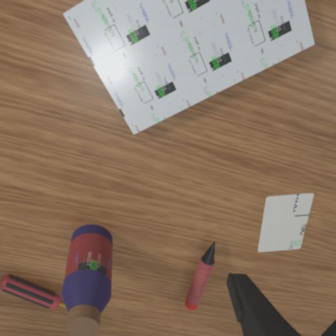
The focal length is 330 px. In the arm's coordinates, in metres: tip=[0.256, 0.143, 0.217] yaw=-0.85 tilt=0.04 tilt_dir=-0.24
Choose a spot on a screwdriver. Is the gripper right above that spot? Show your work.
Screwdriver: at (30, 291)
Where the gripper would land: (115, 117)
Offset right in the picture ≈ -0.113 m
Offset up in the picture ≈ -0.224 m
Picture right, in the arm's axes = (cos(yaw), sin(yaw)) = (cos(-0.85), sin(-0.85)) = (0.660, -0.751)
Picture up, in the arm's axes = (-sin(yaw), cos(yaw)) = (0.751, 0.660)
Move = offset right · picture right + offset up · picture up = -0.113 · (0.660, -0.751) + (-0.224) · (0.751, 0.660) = (-0.243, -0.063) m
Target = tip + move = (0.256, 0.143) + (-0.243, -0.063) = (0.013, 0.080) m
Distance to move = √((-0.243)² + (-0.063)²) = 0.251 m
Lined up (within 0.02 m)? 0.251 ≥ 0.02, so no
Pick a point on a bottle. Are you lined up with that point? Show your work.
Bottle: at (87, 279)
Where the gripper would land: (115, 117)
Offset right in the picture ≈ -0.030 m
Offset up in the picture ≈ -0.132 m
Picture right, in the arm's axes = (cos(yaw), sin(yaw)) = (cos(-0.85), sin(-0.85)) = (0.660, -0.751)
Picture up, in the arm's axes = (-sin(yaw), cos(yaw)) = (0.751, 0.660)
Move = offset right · picture right + offset up · picture up = -0.030 · (0.660, -0.751) + (-0.132) · (0.751, 0.660) = (-0.119, -0.065) m
Target = tip + move = (0.256, 0.143) + (-0.119, -0.065) = (0.137, 0.078) m
Distance to move = √((-0.119)² + (-0.065)²) = 0.136 m
Lined up (within 0.02 m)? 0.136 ≥ 0.02, so no
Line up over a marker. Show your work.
Marker: at (200, 279)
Where the gripper would land: (115, 117)
Offset right in the picture ≈ 0.099 m
Offset up in the picture ≈ -0.210 m
Picture right, in the arm's axes = (cos(yaw), sin(yaw)) = (cos(-0.85), sin(-0.85)) = (0.660, -0.751)
Picture up, in the arm's axes = (-sin(yaw), cos(yaw)) = (0.751, 0.660)
Move = offset right · picture right + offset up · picture up = 0.099 · (0.660, -0.751) + (-0.210) · (0.751, 0.660) = (-0.092, -0.213) m
Target = tip + move = (0.256, 0.143) + (-0.092, -0.213) = (0.164, -0.070) m
Distance to move = √((-0.092)² + (-0.213)²) = 0.232 m
Already lined up (within 0.02 m)? 0.232 ≥ 0.02, so no
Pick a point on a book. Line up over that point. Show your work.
Book: at (183, 48)
Where the gripper would land: (115, 117)
Offset right in the picture ≈ 0.059 m
Offset up in the picture ≈ 0.064 m
Picture right, in the arm's axes = (cos(yaw), sin(yaw)) = (cos(-0.85), sin(-0.85)) = (0.660, -0.751)
Picture up, in the arm's axes = (-sin(yaw), cos(yaw)) = (0.751, 0.660)
Move = offset right · picture right + offset up · picture up = 0.059 · (0.660, -0.751) + 0.064 · (0.751, 0.660) = (0.087, -0.002) m
Target = tip + move = (0.256, 0.143) + (0.087, -0.002) = (0.343, 0.141) m
Distance to move = √(0.087² + (-0.002)²) = 0.087 m
Already lined up (within 0.02 m)? 0.087 ≥ 0.02, so no
